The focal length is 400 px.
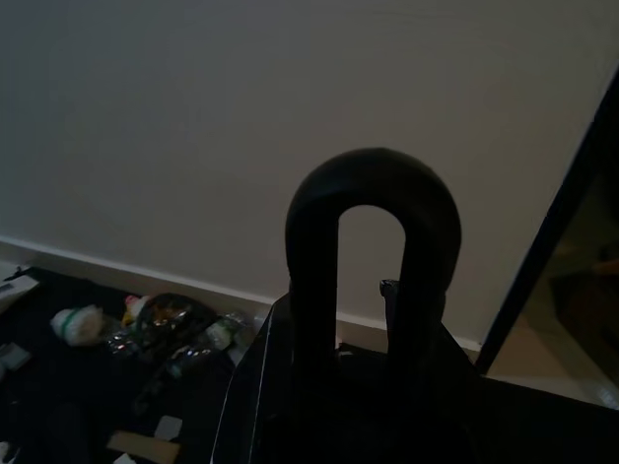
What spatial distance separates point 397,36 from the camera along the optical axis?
42.2 cm

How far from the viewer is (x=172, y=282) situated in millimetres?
806

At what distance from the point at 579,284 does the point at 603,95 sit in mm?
517

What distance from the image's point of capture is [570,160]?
453 mm

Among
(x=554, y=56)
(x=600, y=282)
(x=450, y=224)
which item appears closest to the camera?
(x=450, y=224)

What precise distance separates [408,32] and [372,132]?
119mm

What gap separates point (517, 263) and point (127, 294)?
0.762 metres

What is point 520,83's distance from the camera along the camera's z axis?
16.42 inches

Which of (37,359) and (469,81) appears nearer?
(469,81)

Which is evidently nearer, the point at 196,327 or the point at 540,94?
the point at 540,94

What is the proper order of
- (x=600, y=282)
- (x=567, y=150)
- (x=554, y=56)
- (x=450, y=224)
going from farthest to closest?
(x=600, y=282) → (x=567, y=150) → (x=554, y=56) → (x=450, y=224)

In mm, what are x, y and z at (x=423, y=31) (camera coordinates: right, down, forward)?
(117, -208, 412)

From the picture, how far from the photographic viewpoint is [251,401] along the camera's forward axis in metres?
0.066

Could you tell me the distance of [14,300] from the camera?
851 millimetres

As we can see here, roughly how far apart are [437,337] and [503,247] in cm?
53.4

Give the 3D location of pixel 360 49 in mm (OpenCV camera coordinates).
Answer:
(55, -201, 439)

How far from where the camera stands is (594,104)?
41.2 cm

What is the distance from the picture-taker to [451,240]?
0.206ft

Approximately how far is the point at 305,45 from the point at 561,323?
768 mm

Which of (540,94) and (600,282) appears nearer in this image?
(540,94)

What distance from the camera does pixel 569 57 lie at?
0.392 m

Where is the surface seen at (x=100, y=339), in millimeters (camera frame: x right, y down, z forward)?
(-408, 209, 779)

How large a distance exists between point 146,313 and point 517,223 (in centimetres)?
65.4
